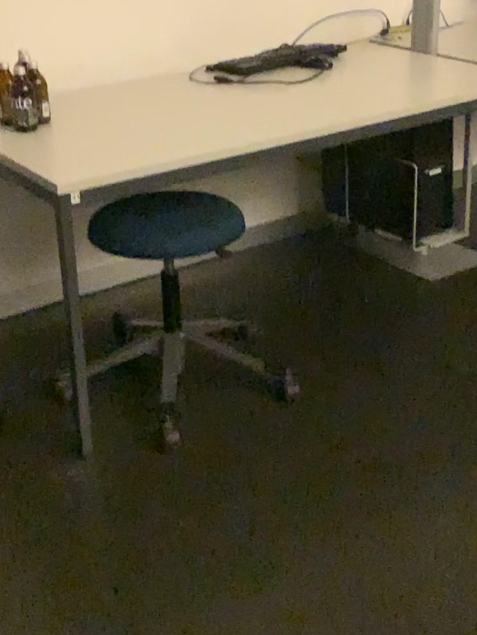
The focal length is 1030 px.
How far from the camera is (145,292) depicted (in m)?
3.32

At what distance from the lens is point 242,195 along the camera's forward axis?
3809 millimetres

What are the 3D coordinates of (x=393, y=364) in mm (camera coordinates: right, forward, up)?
(446, 2986, -137)

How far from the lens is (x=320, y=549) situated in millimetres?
2260

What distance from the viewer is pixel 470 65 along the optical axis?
328 cm

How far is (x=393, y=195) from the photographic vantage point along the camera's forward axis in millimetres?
3611

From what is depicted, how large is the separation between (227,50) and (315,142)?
0.99 metres

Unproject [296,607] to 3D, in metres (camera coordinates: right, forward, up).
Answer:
(0.12, 2.10, -0.58)

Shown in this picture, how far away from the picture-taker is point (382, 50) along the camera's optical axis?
344 centimetres

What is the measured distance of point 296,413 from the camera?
9.11ft

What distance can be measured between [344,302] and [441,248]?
442 mm

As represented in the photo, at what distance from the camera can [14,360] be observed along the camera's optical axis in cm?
306

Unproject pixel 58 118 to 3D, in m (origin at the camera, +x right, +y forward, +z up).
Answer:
(-0.48, 2.76, 0.54)

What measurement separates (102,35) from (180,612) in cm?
189

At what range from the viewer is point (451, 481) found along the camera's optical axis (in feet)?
8.10
